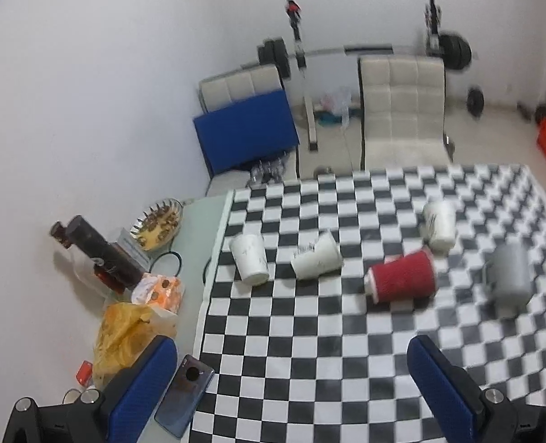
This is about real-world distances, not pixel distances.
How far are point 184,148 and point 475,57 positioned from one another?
2.49 metres

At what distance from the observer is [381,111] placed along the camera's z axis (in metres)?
1.14

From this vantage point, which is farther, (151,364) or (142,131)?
(142,131)

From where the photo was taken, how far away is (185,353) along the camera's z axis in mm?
506

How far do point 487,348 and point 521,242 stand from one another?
0.29 metres

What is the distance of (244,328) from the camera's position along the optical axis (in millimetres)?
509

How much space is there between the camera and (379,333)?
17.26 inches

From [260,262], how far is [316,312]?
5.81 inches

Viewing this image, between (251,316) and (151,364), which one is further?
(251,316)

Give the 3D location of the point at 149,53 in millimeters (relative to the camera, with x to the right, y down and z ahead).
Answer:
(-480, -664, 859)

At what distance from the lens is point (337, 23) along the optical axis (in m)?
1.69

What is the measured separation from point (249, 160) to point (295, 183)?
657 millimetres

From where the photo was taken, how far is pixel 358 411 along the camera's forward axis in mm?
361

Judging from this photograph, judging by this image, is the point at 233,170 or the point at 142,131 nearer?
the point at 142,131

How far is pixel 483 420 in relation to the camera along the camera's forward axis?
50mm

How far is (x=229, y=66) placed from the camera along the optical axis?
1720mm

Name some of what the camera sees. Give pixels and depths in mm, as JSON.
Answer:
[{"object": "red ribbed paper cup", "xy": [403, 282], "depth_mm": 418}]

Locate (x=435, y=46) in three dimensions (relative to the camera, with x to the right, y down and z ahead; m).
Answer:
(1.126, -1.322, 1.473)
